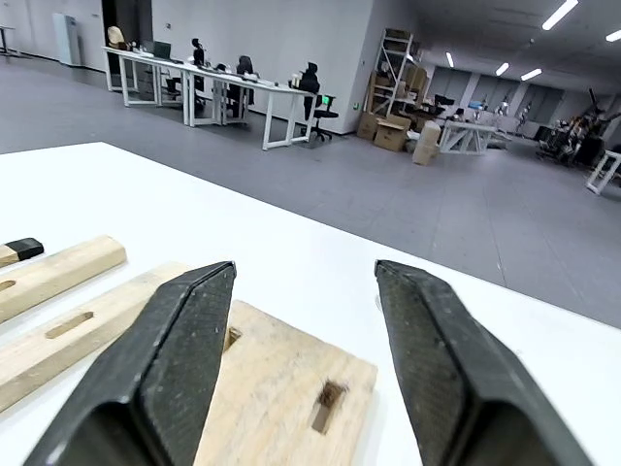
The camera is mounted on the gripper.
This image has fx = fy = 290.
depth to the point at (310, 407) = 7.7 in.
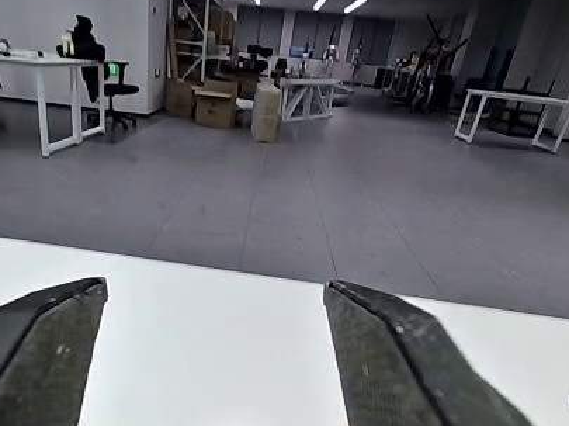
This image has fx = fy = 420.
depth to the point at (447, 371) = 2.5 in.
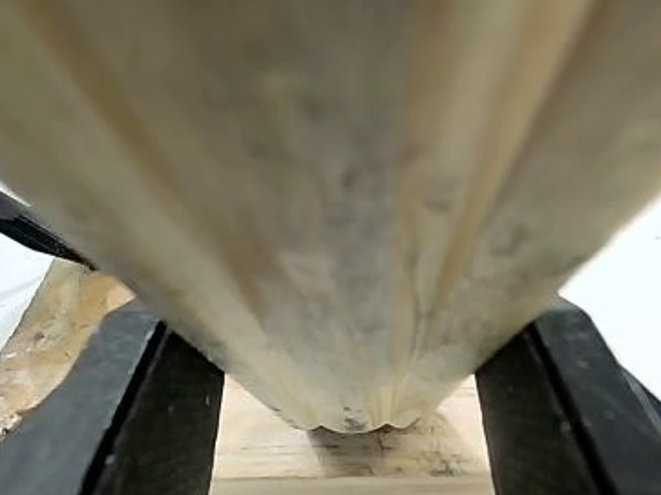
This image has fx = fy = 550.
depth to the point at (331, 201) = 2.0 in.
